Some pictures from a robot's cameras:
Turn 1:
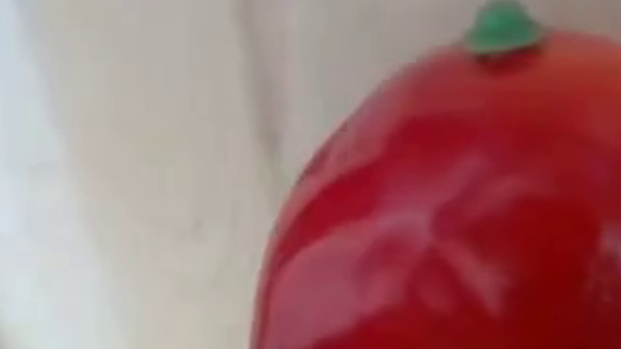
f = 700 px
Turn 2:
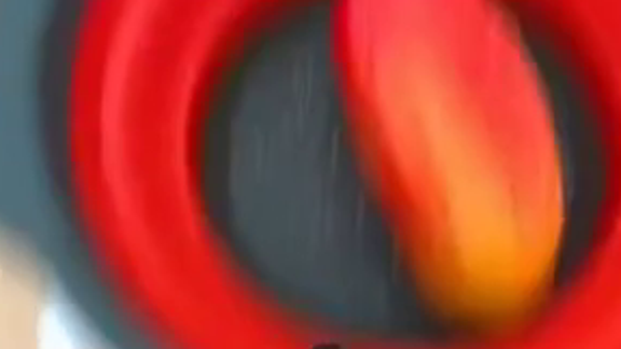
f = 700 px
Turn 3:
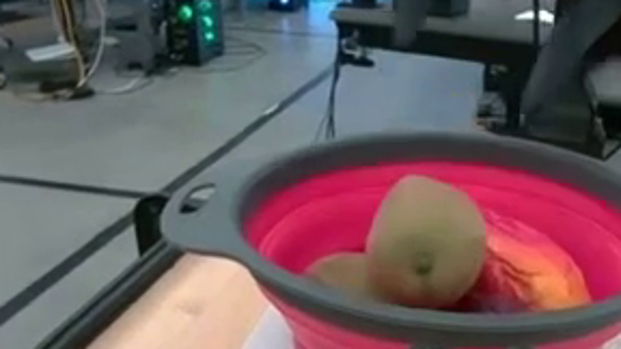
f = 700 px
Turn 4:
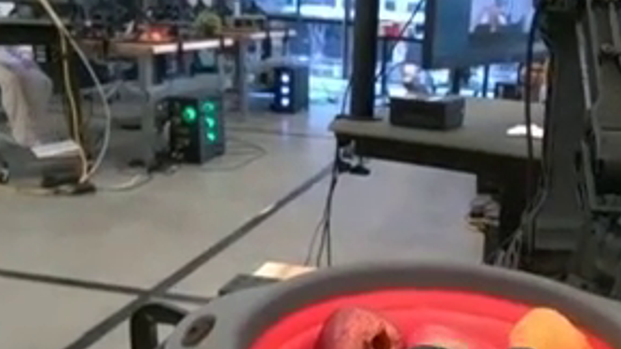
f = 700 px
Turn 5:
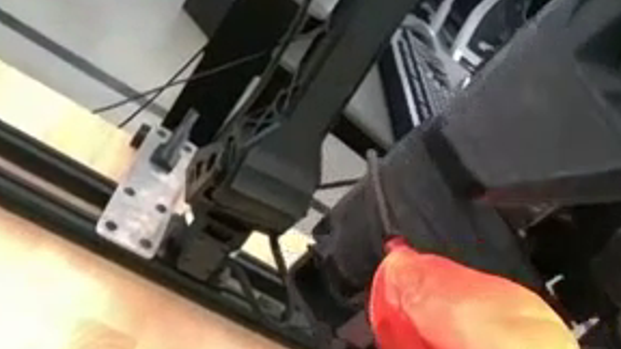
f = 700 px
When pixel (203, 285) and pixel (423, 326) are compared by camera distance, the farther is pixel (203, 285).
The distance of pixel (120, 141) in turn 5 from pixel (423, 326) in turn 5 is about 64.5 centimetres.
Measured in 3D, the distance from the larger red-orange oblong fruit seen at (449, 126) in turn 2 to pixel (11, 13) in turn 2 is 11.1 centimetres.
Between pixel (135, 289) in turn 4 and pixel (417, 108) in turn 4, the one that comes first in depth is pixel (417, 108) in turn 4.
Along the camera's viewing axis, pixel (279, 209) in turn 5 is 55.9 centimetres out.
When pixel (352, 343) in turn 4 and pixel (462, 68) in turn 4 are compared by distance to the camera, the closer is pixel (352, 343) in turn 4.
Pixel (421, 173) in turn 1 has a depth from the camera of 6.3 centimetres.
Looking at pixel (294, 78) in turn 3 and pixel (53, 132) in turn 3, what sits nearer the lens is pixel (53, 132) in turn 3.
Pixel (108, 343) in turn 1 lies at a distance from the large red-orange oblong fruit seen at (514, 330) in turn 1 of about 13.4 centimetres.
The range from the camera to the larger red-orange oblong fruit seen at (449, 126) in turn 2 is 19.8 centimetres.
